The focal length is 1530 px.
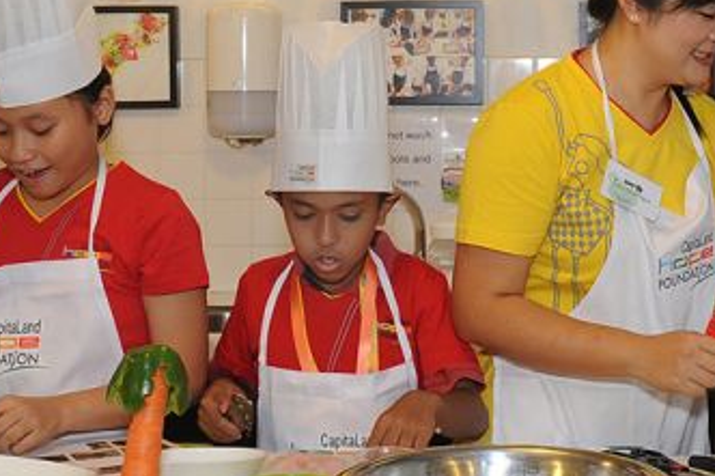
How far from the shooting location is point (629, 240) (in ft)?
7.94

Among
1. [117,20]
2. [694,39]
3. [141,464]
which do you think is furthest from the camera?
[117,20]

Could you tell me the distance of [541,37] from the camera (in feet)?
14.1

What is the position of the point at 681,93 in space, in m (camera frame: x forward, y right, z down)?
(2.62, 0.56, -0.25)

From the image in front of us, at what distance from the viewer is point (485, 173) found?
229 cm

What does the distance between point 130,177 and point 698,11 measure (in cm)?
95

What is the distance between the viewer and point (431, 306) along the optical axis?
2692 mm

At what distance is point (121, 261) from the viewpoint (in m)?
2.49

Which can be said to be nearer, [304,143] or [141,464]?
[141,464]

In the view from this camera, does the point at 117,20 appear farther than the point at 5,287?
Yes

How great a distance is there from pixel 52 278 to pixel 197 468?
2.15ft

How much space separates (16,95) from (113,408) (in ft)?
1.68

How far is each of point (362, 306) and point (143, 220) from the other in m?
0.43

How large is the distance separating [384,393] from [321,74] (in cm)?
56

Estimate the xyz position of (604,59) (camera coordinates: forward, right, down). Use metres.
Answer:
(2.39, 0.39, -0.28)

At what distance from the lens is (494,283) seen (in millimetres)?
2290

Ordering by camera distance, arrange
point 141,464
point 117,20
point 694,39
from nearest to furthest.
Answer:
point 141,464, point 694,39, point 117,20

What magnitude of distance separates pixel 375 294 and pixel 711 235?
0.59 meters

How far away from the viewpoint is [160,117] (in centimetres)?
444

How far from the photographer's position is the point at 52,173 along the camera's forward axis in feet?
8.05

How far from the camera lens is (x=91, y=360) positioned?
8.14 ft

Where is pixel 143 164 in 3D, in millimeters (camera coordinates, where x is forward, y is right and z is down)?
(4446, -611, -209)
